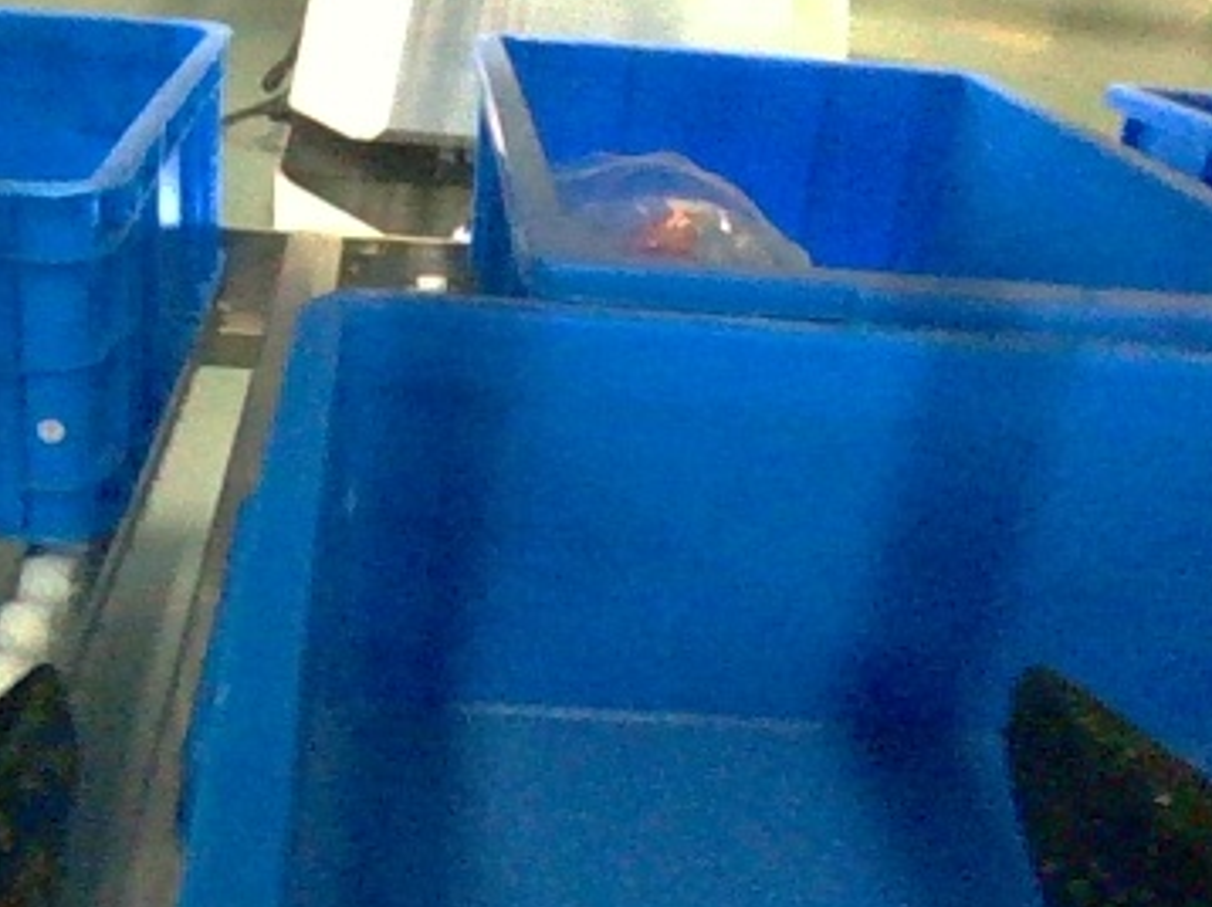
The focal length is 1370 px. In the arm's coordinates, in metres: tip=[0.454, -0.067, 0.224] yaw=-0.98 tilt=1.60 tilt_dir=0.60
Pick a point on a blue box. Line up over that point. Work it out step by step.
Blue box: pixel (607, 844)
Spot straight below the gripper: below the image
Error right in the image: about 0.070 m
Error up in the image: about 0.231 m
Image right, in the arm's axes = (cos(yaw), sin(yaw)) = (cos(-0.98), sin(-0.98)) = (0.557, -0.830)
Image up, in the arm's axes = (-sin(yaw), cos(yaw)) = (0.830, 0.557)
Move = error right * image right + error up * image up = 0.070 * (0.557, -0.830) + 0.231 * (0.830, 0.557) = (0.231, 0.071) m
New position = tip + move = (0.454, -0.067) + (0.231, 0.071) = (0.685, 0.004) m
Length of the move = sqrt(0.231^2 + 0.071^2) = 0.242 m
Lined up before moving (within 0.02 m)? 0.242 >= 0.02, so no
